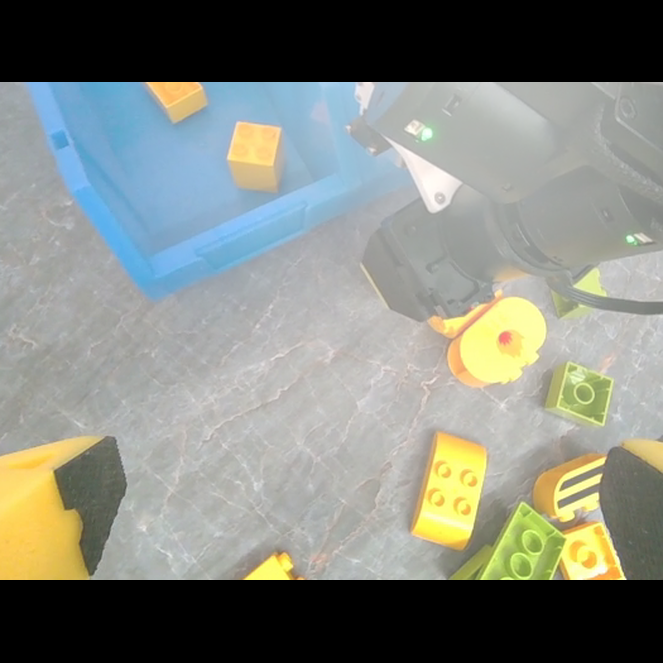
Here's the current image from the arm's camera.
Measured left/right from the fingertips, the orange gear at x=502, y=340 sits 8.9 centimetres to the right.
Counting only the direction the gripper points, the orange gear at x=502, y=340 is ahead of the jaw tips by 20.1 centimetres.
